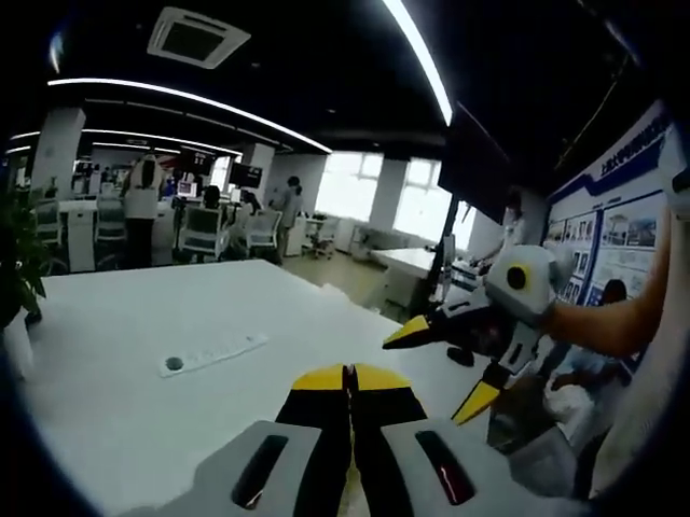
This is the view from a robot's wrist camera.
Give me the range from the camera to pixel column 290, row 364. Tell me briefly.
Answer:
I'd say 1.5 feet.
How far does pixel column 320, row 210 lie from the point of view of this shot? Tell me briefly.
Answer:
That's 19.2 feet.
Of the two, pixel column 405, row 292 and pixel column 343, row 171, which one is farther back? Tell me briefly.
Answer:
I think pixel column 343, row 171.
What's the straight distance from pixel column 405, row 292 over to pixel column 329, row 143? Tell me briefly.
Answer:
Around 14.2 feet, point to point.
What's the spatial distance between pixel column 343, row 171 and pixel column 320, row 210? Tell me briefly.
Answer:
Roughly 3.8 feet.
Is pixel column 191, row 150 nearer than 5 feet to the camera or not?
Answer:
No.
